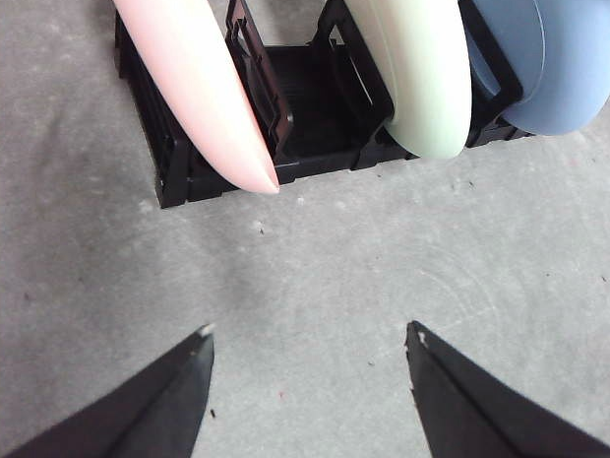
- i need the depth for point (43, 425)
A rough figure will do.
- 237 mm
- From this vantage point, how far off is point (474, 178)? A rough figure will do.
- 428 mm
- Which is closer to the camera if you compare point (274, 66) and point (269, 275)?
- point (269, 275)
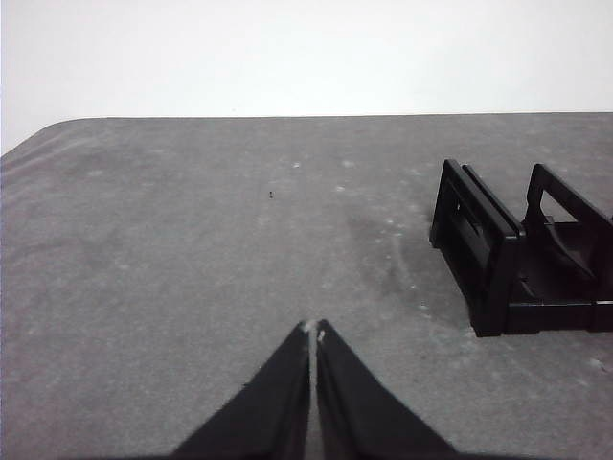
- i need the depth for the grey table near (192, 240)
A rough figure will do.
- 397 mm
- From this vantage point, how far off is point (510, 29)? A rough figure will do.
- 678 mm
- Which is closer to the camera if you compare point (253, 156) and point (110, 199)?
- point (110, 199)
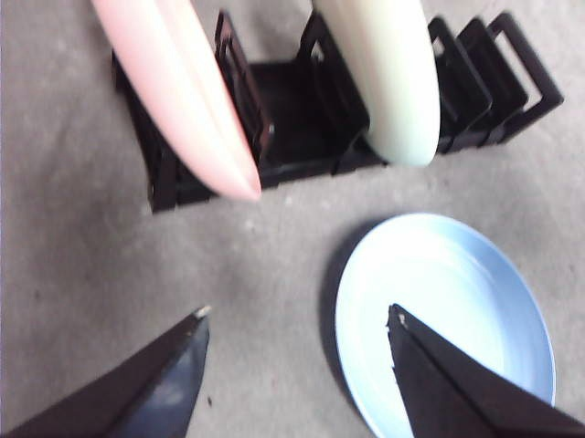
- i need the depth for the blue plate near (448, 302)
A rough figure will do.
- 370 mm
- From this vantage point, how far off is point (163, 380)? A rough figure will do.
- 89 mm
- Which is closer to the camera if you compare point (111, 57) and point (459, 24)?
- point (111, 57)
